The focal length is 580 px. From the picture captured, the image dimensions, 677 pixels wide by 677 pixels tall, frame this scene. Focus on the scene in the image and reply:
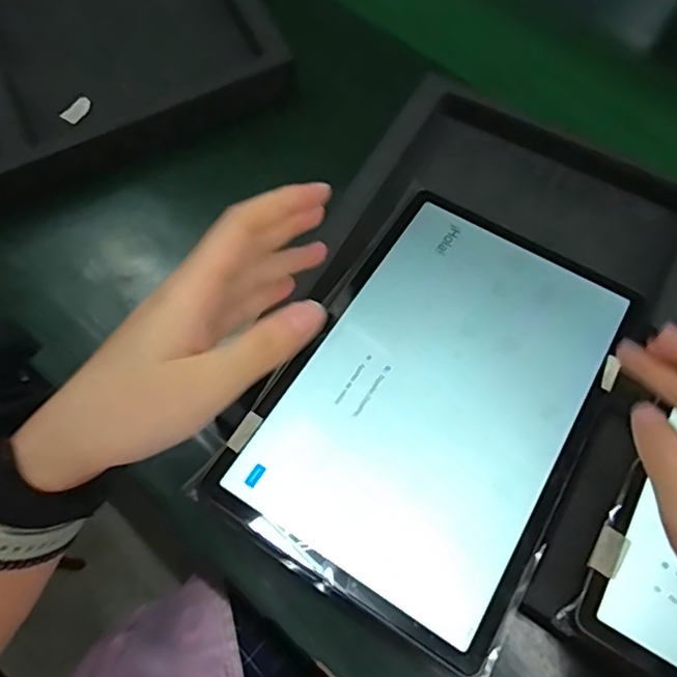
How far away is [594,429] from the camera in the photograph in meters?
0.332

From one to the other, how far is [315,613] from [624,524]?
0.574ft

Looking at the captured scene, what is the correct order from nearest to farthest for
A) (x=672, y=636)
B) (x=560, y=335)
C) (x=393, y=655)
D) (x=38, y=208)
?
(x=672, y=636) → (x=393, y=655) → (x=560, y=335) → (x=38, y=208)

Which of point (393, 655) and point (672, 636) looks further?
point (393, 655)

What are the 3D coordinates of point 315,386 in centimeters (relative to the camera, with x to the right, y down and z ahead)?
(-1.3, 2.8, 33.9)

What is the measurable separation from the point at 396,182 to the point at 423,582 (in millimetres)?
257

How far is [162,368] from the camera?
212mm

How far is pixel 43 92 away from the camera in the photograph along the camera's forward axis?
17.80 inches

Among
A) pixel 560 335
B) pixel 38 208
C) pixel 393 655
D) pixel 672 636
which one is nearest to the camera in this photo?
pixel 672 636

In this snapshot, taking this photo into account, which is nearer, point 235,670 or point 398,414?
point 398,414

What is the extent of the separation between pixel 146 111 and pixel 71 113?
7.7 centimetres

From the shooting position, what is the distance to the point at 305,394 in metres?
0.336

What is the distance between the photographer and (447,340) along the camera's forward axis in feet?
1.176

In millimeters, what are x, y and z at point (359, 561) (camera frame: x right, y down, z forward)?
(11, 114, 297)

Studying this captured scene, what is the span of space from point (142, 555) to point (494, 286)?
34.32 inches

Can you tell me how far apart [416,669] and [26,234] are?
1.298 ft

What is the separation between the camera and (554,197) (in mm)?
413

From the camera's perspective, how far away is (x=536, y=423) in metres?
0.334

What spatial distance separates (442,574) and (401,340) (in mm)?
134

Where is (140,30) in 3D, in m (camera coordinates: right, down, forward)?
(-0.160, -0.248, 0.465)

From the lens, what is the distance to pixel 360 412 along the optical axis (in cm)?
33.5

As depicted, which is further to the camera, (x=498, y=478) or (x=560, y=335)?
(x=560, y=335)

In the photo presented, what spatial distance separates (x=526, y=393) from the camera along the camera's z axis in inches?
13.46
